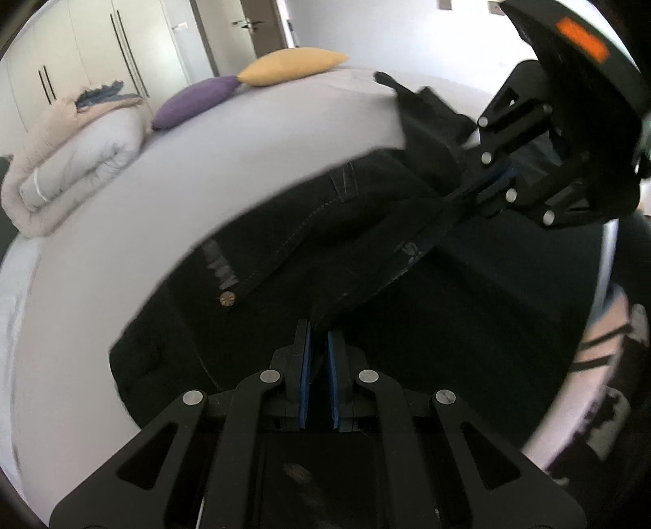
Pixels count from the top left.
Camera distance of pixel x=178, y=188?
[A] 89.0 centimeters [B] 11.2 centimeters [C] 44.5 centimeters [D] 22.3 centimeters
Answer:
C
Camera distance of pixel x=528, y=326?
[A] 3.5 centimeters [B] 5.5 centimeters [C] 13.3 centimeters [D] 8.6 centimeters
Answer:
C
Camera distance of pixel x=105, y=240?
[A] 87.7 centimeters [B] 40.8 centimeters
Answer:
B
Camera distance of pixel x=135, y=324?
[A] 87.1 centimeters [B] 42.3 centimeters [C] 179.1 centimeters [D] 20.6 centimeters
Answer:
D
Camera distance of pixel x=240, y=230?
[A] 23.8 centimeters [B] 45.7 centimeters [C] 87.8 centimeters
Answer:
A
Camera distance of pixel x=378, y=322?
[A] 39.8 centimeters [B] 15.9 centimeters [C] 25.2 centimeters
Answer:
B
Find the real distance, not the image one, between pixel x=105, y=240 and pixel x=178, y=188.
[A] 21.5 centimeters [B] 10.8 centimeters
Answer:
A
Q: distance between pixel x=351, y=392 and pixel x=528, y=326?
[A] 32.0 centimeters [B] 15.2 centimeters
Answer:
B
